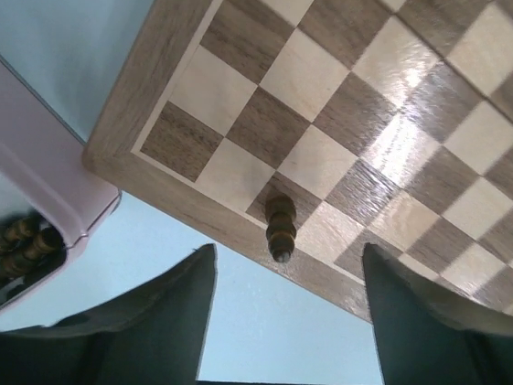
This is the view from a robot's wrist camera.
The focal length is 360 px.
**After a pan to centre the chequered wooden board at column 411, row 109 that goes twice as far as needed, on which side of centre does the chequered wooden board at column 411, row 109 end up, left or right?
A: right B: left**
B: left

**Which way should the camera pan to push the chequered wooden board at column 411, row 109 out of the frame as quickly as possible: left or right?
A: right B: left**
B: left

